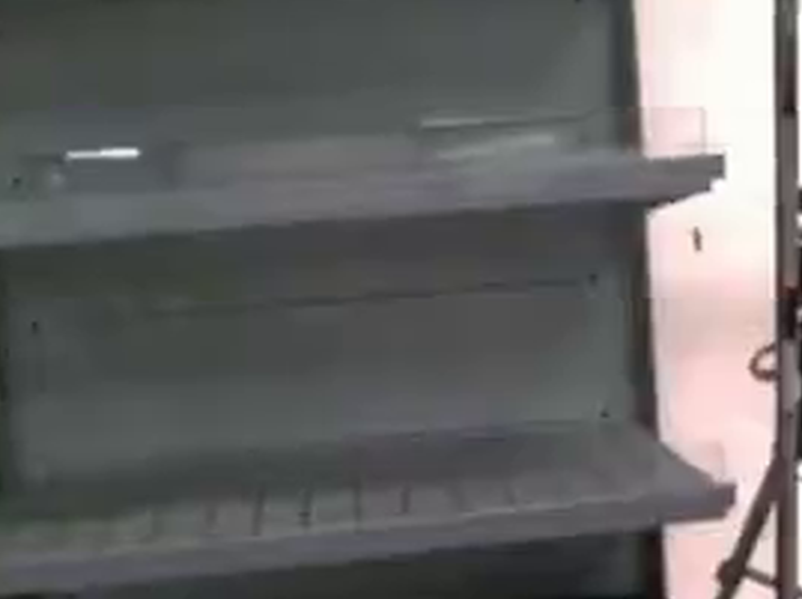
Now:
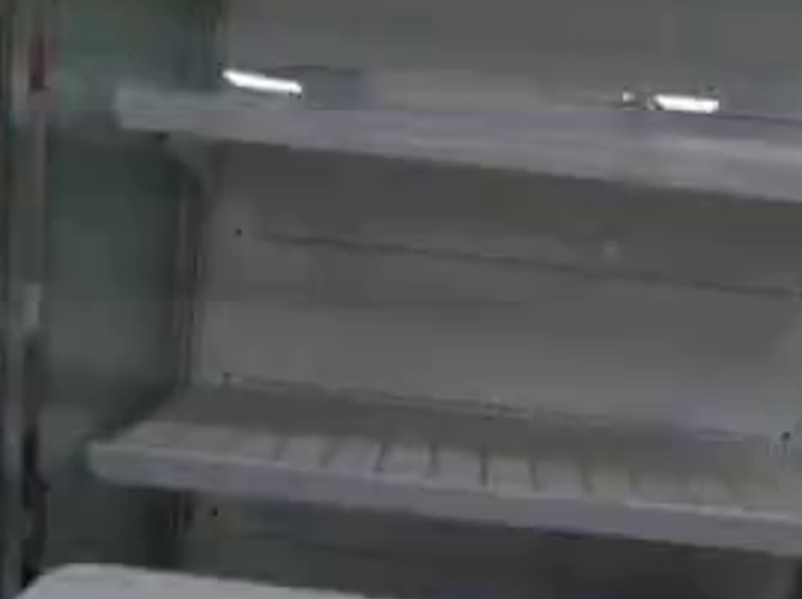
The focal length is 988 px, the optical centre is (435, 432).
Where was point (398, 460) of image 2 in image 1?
[229, 520]
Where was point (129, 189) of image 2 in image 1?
out of view
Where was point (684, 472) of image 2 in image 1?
[503, 471]
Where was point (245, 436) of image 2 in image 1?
[70, 528]
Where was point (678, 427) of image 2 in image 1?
[501, 426]
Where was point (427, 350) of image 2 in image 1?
[246, 402]
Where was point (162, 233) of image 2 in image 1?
out of view
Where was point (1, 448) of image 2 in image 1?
out of view
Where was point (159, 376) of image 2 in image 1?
out of view
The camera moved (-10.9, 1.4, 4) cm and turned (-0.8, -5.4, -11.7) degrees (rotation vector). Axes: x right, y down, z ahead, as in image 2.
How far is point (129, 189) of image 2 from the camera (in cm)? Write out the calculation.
Match in image 1: out of view, so can't triangulate
Depth ≈ 110.4 cm
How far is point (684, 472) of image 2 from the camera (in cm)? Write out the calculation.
Match in image 1: (503, 471)
Lens distortion: small
With the camera's turn undone = (503, 471) rotated by (0.8, 5.4, 11.7) degrees = (589, 480)
Disparity in x = 589 − 684 = -95 px
Pixels from centre = 589 − 435 = 154 px
Depth = (focal length × move right − pixels from centre × move ahead) ÷ disparity = (988 × (-10.9) − 154 × 4) ÷ (-95) = (-10769.2 − 616) ÷ (-95) = -11385.2 ÷ (-95) = 119.8 cm
